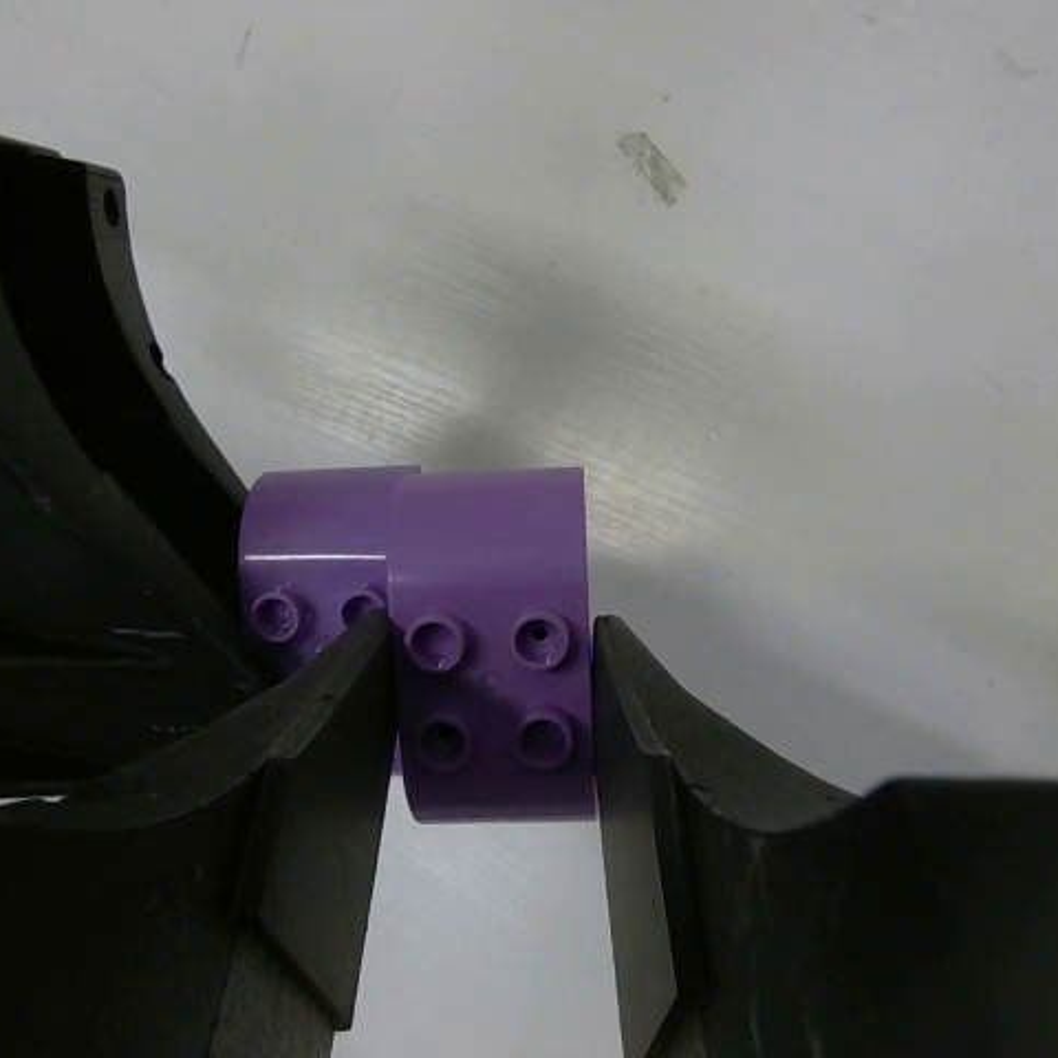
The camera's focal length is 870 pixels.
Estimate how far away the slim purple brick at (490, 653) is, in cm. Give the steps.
Actual size ≈ 5.7 cm
Edge pixels: (484, 474), (496, 816)
Size in pixels = sqrt((496 - 484)^2 + (816 - 474)^2) = 342 px
Depth = focal length * actual size / size in pixels = 870 * 5.7 / 342 = 14.5 cm
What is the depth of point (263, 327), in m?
0.329
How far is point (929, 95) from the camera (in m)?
0.275
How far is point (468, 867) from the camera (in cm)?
29.6
